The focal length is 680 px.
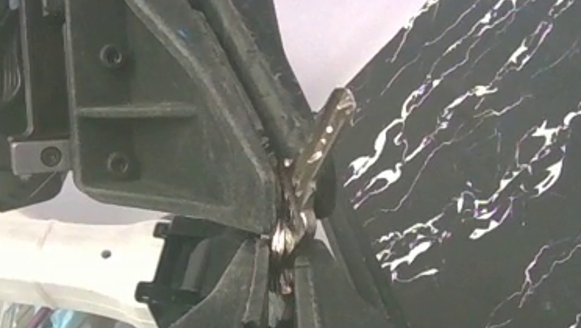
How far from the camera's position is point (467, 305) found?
0.437 metres

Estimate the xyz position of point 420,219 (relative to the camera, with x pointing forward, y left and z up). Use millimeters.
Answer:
(509, -98, -42)

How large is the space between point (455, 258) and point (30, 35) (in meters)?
0.347

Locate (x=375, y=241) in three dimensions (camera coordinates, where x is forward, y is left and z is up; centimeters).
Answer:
(53.5, -6.7, -6.1)

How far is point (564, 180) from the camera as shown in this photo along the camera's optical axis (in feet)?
1.411

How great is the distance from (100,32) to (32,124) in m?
0.036

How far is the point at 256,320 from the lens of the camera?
9.6 centimetres

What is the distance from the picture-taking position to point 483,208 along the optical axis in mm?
468

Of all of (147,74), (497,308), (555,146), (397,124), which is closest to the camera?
(147,74)

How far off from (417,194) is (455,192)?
3.7cm

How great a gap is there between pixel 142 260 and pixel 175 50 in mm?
313

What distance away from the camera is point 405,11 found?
683 mm

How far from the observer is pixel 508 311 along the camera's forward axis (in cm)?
41.0

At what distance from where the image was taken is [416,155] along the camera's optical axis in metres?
0.551

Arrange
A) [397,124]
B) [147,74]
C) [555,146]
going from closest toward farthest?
[147,74]
[555,146]
[397,124]

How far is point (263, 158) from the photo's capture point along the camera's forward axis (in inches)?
5.24

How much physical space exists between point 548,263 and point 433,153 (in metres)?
0.154

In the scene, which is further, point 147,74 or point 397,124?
point 397,124

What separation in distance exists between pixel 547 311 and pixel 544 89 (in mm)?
170

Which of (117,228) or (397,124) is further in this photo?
(397,124)

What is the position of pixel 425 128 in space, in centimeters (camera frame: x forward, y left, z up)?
(56.0, -11.2, 2.9)

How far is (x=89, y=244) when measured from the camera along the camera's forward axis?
1.483ft
